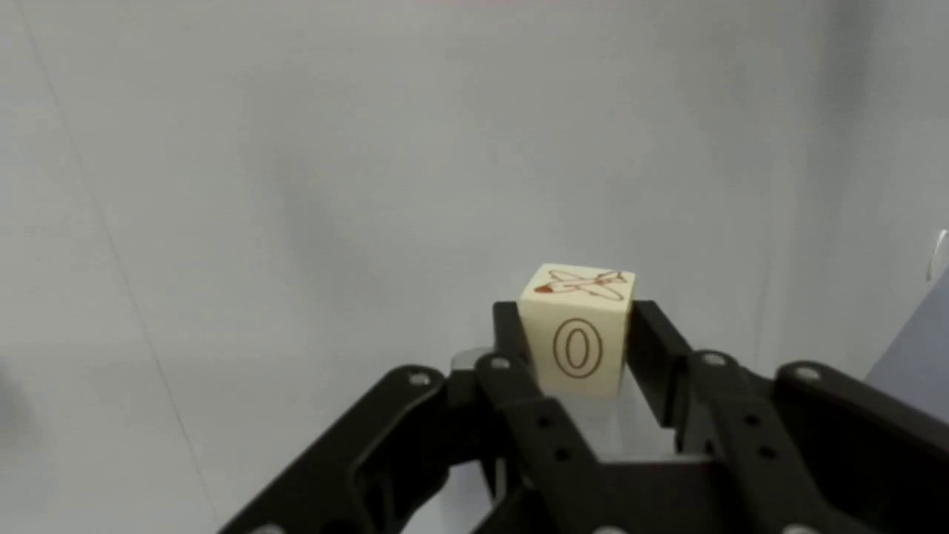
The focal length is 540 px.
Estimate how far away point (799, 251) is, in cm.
40.6
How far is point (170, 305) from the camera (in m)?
0.130
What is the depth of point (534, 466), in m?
0.086
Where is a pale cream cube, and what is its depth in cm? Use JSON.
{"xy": [578, 289], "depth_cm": 16.2}
